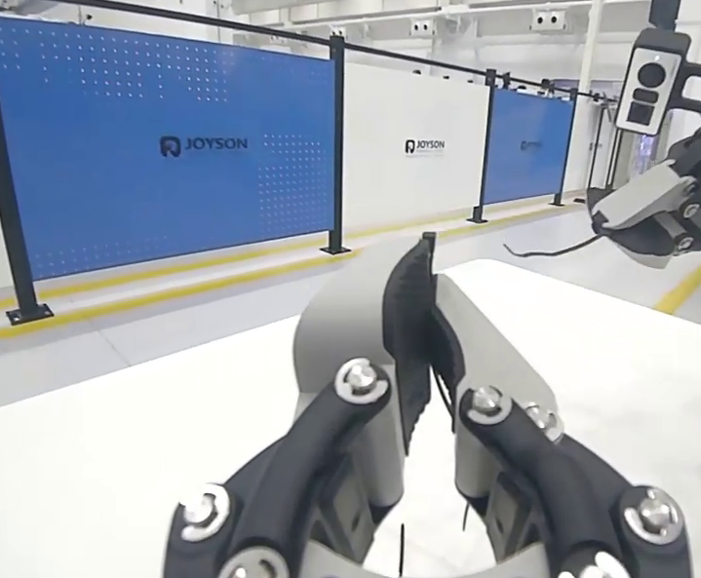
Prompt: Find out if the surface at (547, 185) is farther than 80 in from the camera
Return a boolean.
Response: True

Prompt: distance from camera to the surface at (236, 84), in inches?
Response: 81.7

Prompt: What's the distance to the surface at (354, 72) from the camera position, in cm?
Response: 245.4

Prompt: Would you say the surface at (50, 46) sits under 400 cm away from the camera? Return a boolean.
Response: True

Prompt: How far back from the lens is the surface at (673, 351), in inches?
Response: 19.4

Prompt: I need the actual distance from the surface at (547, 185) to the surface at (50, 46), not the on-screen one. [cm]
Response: 353.9

